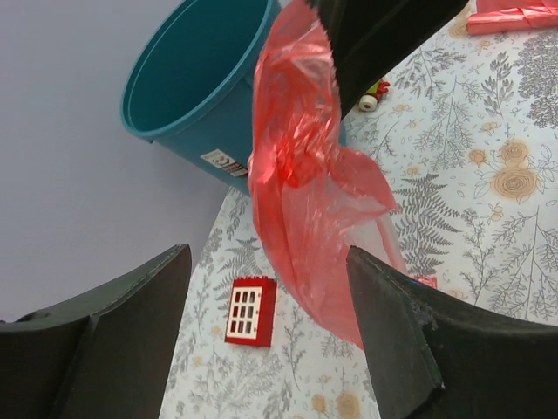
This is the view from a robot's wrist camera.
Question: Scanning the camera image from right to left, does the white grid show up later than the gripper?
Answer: yes

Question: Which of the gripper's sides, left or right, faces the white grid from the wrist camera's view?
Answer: left

